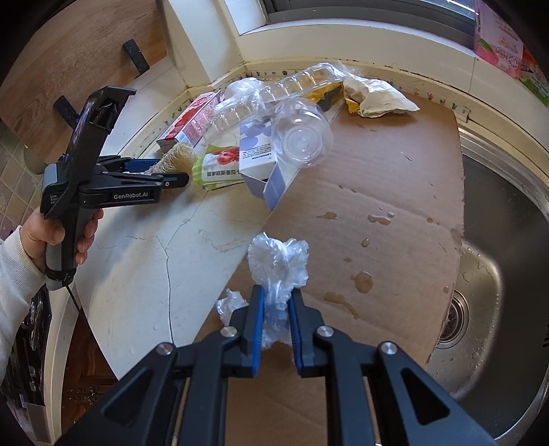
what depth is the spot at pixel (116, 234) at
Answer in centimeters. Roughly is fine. 25
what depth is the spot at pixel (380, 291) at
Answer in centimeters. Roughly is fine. 13
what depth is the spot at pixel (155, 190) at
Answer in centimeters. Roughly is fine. 17
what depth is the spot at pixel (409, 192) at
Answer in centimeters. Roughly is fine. 15
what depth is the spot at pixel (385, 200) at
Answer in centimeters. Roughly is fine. 16
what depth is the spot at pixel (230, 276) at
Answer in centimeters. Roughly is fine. 17
